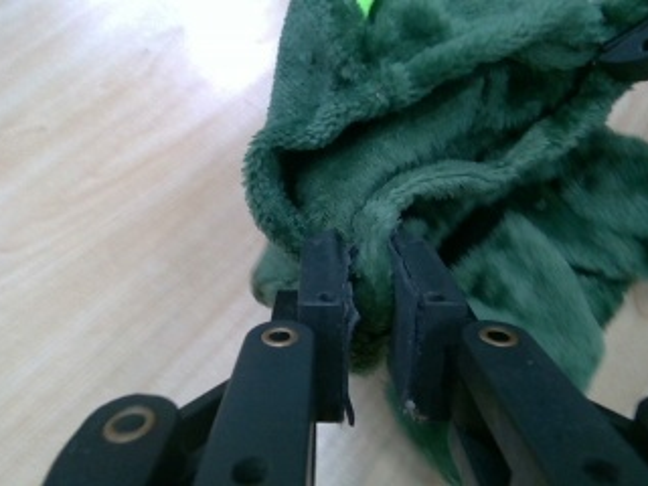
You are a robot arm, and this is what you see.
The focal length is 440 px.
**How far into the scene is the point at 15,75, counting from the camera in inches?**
Somewhere near 10.0 inches.

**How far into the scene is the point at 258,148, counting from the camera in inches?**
Somewhere near 3.8 inches.

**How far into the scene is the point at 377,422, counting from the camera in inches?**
Somewhere near 6.1 inches.

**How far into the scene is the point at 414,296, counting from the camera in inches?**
Somewhere near 3.1 inches.

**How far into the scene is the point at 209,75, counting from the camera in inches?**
Somewhere near 9.6 inches.

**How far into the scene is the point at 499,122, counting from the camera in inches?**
Somewhere near 4.8 inches.

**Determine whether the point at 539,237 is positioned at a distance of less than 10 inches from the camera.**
yes

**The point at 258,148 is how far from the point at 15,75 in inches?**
Approximately 9.6 inches.

